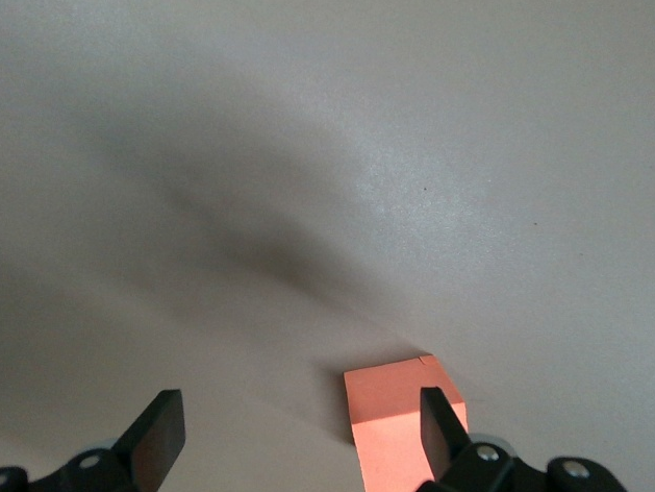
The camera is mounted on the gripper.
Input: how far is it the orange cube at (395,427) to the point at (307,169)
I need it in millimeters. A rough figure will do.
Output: They're about 155 mm apart.
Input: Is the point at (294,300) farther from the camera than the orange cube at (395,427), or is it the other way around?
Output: I think the point at (294,300).
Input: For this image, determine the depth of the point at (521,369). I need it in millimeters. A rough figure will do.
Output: Approximately 271 mm.
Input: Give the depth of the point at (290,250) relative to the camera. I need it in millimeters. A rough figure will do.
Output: Roughly 254 mm from the viewpoint.
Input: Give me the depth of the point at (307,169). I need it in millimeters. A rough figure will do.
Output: 245 mm from the camera.
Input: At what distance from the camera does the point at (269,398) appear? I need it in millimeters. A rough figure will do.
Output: 272 mm or so.
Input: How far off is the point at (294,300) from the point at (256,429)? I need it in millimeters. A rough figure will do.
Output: Looks like 97 mm.
